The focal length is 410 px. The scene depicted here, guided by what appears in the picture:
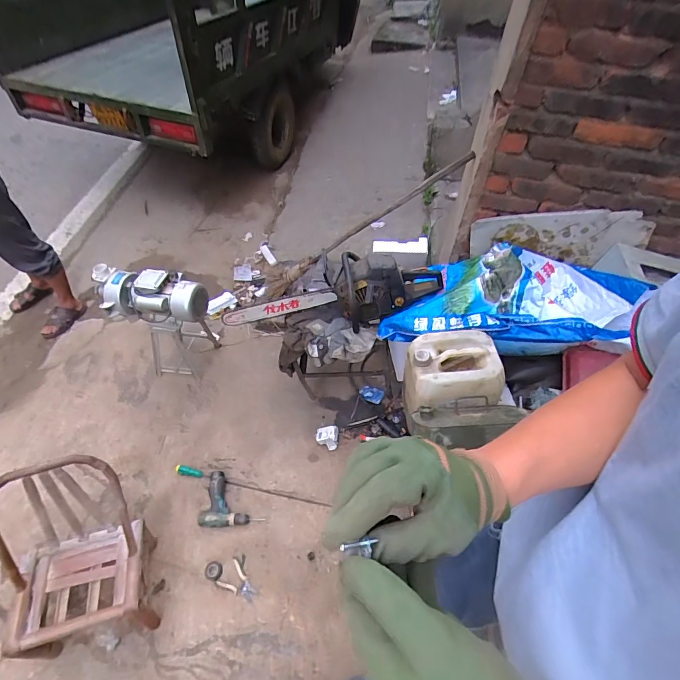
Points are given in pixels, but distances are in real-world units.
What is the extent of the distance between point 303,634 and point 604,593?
121.5 centimetres

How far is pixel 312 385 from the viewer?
172.2 centimetres

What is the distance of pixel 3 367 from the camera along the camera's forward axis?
6.767 ft

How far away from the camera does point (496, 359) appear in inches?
48.63

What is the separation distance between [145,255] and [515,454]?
2652 millimetres

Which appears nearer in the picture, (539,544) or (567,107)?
(539,544)

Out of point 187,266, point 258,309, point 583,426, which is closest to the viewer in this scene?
point 583,426

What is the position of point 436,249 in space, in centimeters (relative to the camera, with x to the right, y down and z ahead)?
(51.9, -48.9, 218.9)

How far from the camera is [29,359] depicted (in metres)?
2.071

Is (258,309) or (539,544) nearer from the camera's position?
(539,544)

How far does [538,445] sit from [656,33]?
3.938 ft

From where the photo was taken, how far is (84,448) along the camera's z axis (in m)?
1.716

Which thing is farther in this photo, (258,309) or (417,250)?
(417,250)

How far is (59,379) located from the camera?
1.879 meters

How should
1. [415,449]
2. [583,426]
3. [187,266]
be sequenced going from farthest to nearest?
[187,266]
[583,426]
[415,449]

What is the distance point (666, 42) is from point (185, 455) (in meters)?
2.003

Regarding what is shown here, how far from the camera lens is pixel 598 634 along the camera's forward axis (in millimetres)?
293

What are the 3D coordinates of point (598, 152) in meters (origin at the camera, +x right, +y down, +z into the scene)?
(0.781, -0.567, 1.223)

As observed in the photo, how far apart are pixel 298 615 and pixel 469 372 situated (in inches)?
36.51

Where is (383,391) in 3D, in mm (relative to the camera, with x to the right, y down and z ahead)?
(183, 217, 1719)

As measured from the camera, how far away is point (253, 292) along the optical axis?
2.352 meters

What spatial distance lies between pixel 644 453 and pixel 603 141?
1.251 metres

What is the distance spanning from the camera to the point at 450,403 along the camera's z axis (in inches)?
48.13
